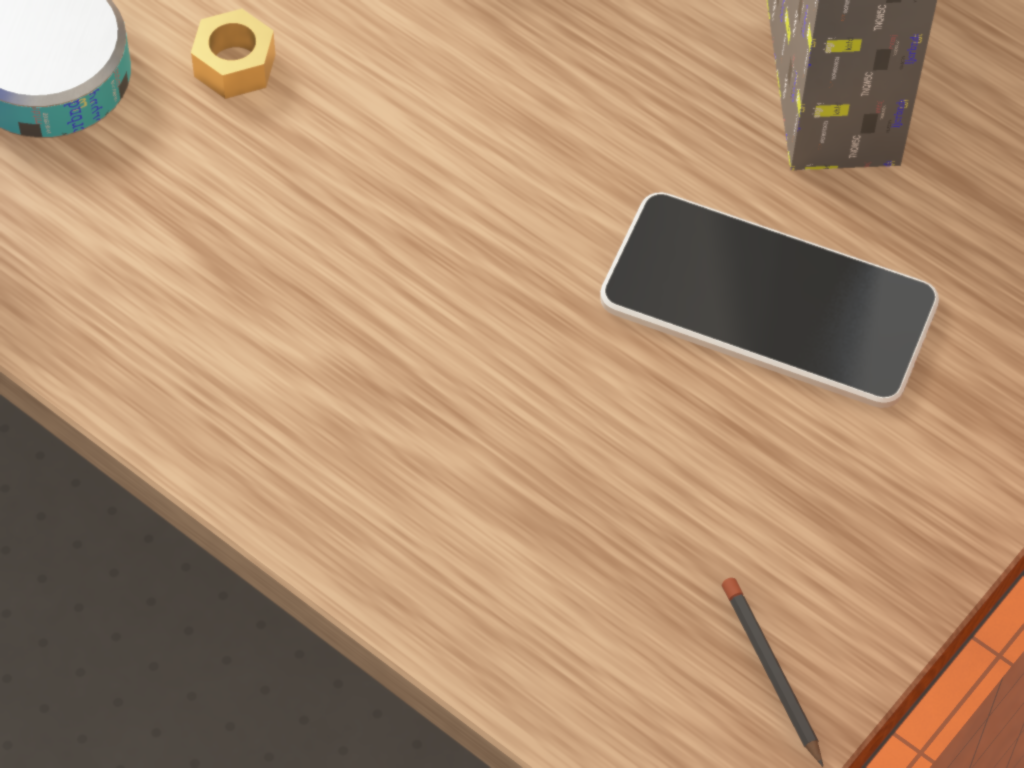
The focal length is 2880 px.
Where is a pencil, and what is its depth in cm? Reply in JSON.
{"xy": [772, 667], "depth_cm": 131.7}
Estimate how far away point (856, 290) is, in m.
1.425
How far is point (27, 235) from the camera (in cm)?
144.5
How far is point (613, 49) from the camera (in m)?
1.513
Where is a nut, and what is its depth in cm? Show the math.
Position in the image: (233, 36)
Edges: (192, 64), (274, 43)
Apparent size = √((274 − 192)² + (64 − 43)²) = 85 px
Real size ≈ 4.4 cm
Depth = focal length × real size ÷ apparent size = 2880 × 4.4 ÷ 85 = 149.1 cm
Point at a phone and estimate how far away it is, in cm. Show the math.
Position in the image: (770, 299)
Edges: (621, 246), (919, 351)
Apparent size = √((919 − 621)² + (351 − 246)²) = 316 px
Real size ≈ 15.7 cm
Depth = focal length × real size ÷ apparent size = 2880 × 15.7 ÷ 316 = 143.1 cm
